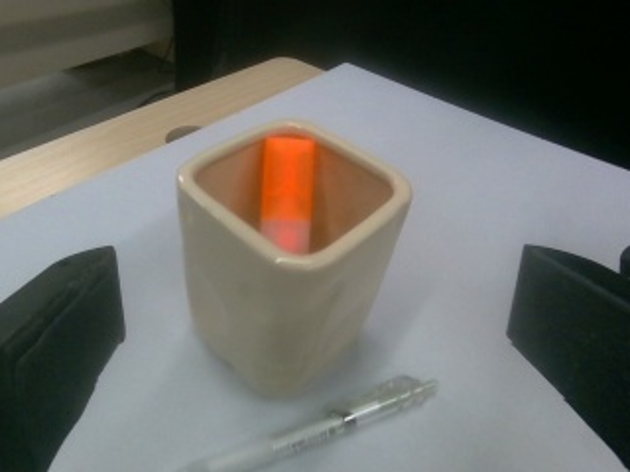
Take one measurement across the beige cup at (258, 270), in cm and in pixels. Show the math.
Actual span: about 12.3 cm
Edge pixels: (218, 352), (328, 132)
Apparent span = sqrt((328 - 218)^2 + (352 - 132)^2) = 246 px
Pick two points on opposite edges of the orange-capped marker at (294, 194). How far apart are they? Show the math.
Actual span: about 2.4 cm
Edge pixels: (263, 193), (312, 195)
Apparent span = sqrt((312 - 263)^2 + (195 - 193)^2) = 49 px
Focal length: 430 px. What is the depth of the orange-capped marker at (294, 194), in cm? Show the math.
Distance = focal length * actual span / apparent span = 430 * 2.4 / 49 = 21.1 cm
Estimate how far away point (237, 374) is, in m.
0.229
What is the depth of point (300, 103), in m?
0.460
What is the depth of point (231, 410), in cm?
21.5
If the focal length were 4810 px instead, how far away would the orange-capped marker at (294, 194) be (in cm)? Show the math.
Distance = focal length * actual span / apparent span = 4810 * 2.4 / 49 = 235.6 cm
